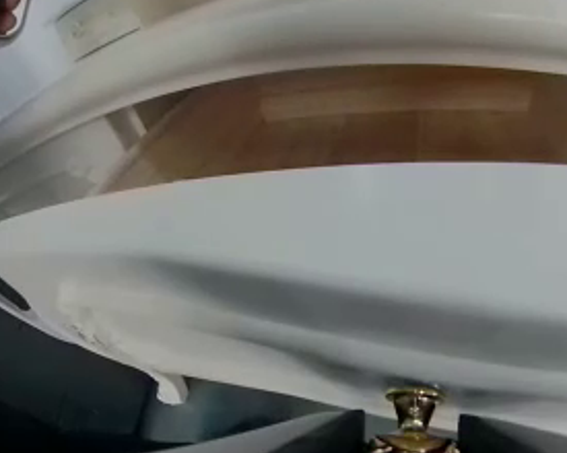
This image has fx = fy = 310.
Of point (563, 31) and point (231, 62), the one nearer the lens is point (563, 31).
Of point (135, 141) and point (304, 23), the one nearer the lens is point (304, 23).
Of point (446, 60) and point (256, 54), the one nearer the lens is point (446, 60).
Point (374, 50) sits 12 cm from the camera.
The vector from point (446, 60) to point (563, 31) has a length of 5 cm.
